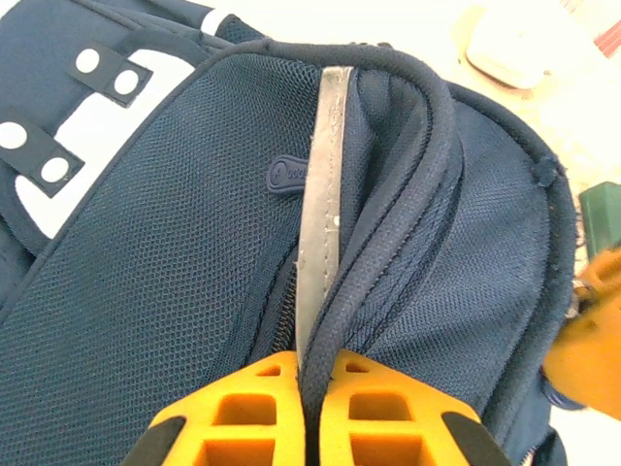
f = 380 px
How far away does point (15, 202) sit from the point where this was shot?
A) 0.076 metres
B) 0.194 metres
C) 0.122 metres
B)
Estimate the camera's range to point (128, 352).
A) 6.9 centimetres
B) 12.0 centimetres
B)
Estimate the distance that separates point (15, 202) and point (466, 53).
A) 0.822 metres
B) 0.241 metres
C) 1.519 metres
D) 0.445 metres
D)
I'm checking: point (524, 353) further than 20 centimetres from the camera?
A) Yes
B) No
B)
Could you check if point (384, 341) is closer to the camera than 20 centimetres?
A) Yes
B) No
A)
